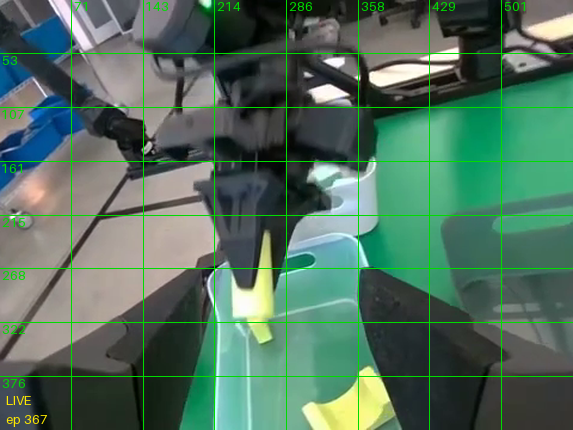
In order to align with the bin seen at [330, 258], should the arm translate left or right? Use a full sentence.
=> To bring the tool in line with the bin seen at [330, 258], nudge it right.
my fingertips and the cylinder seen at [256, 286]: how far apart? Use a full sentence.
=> The distance from the fingertips to the cylinder seen at [256, 286] is 0.153 m.
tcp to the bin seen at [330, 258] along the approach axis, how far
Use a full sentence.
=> Moving straight along its axis, the tool tip reaches the level of the bin seen at [330, 258] after 0.216 m.
